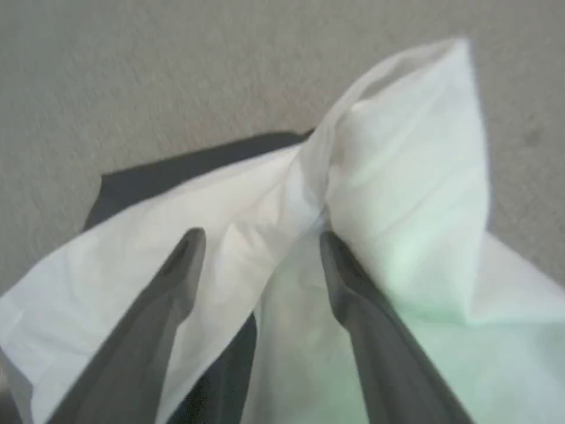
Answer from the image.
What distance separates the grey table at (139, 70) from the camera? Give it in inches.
Approximately 7.1 in.
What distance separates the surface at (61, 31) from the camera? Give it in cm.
Approximately 18.8 cm.
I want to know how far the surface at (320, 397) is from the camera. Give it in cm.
Approximately 13.0 cm.
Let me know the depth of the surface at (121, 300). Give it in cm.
Approximately 13.3 cm.
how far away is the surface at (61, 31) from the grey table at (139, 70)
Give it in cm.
Approximately 7.7 cm.
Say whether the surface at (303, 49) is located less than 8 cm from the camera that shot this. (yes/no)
No.
